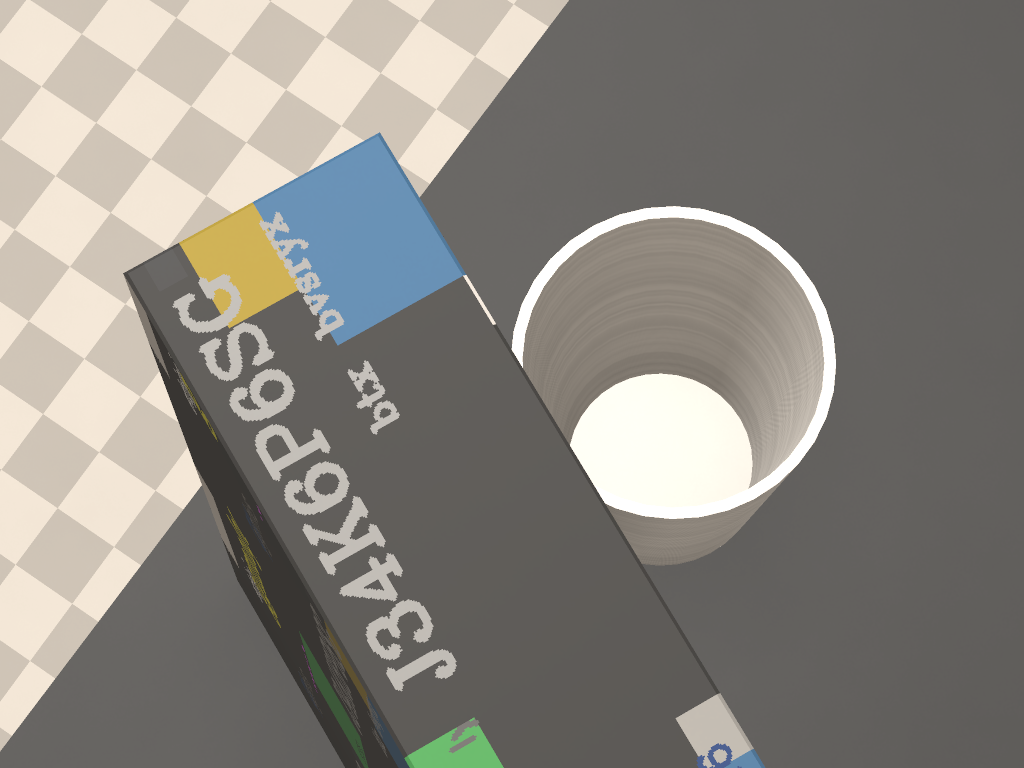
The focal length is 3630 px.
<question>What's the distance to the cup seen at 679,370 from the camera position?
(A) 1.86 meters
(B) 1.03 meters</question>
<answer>B</answer>
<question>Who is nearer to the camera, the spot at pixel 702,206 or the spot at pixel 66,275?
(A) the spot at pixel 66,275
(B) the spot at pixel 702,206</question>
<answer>B</answer>
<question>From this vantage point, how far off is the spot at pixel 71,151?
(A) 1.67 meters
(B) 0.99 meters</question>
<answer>A</answer>
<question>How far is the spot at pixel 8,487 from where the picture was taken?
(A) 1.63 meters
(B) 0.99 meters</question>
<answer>A</answer>
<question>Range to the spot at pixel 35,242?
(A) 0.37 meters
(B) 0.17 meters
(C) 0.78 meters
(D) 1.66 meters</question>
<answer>D</answer>
